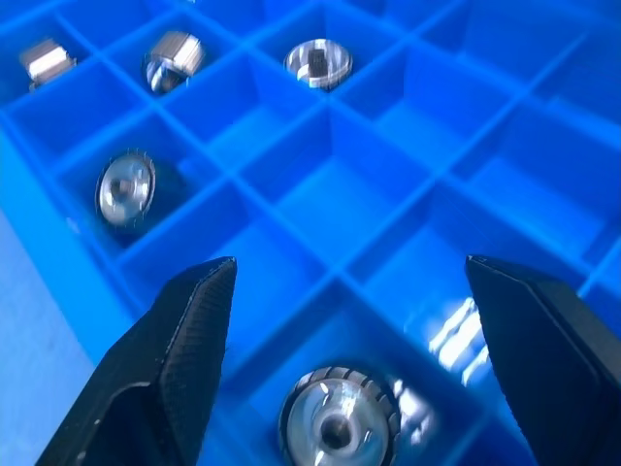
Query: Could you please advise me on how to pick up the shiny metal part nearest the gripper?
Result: Please lower the open fingers around its sides, keeping clear of the compartment walls, and close them gently because the smooth metal could slip.
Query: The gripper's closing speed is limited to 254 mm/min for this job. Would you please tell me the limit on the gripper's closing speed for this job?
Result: The gripper's closing speed is limited to 254 mm/min.
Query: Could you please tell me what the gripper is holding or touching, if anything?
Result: The gripper does not appear to be holding anything, as its two dark fingers are open and apart.
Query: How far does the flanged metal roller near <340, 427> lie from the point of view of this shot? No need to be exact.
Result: It's 11 cm away.
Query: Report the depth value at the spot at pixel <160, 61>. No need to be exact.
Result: 19 cm, roughly.
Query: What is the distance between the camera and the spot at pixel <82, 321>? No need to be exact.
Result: 11 cm, roughly.
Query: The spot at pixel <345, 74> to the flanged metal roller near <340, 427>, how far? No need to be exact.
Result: My estimate is 15 cm.
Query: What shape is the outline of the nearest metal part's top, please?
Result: Its top has a round outline.
